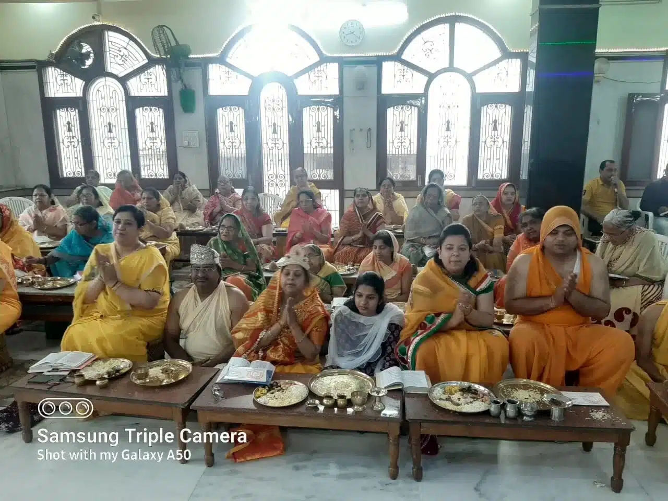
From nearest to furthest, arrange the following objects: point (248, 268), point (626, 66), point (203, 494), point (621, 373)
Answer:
1. point (203, 494)
2. point (621, 373)
3. point (248, 268)
4. point (626, 66)

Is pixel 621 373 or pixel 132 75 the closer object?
pixel 621 373

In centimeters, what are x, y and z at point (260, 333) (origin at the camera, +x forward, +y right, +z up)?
(317, -48, -54)

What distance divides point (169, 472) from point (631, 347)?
110 inches

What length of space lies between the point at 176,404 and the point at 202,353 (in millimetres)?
822

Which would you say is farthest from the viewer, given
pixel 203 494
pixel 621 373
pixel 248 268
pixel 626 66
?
pixel 626 66

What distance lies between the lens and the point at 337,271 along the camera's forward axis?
4555 millimetres

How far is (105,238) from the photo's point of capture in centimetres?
481

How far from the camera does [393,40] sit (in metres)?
8.05

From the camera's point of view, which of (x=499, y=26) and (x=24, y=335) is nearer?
(x=24, y=335)

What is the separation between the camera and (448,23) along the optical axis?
26.1 ft

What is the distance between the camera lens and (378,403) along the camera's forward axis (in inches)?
96.3

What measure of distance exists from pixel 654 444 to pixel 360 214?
387 centimetres

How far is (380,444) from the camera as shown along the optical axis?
291 cm

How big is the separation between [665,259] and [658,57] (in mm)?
4855

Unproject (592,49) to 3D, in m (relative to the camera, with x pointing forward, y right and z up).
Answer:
(3.71, 1.96, 1.53)

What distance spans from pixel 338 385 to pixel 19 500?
171cm

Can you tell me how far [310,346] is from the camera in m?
3.08

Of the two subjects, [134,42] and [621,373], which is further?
[134,42]

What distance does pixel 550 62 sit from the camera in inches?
148

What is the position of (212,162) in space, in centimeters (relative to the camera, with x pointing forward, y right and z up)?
(869, -216, 158)

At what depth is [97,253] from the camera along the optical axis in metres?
3.47

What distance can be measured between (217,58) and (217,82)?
1.27 feet
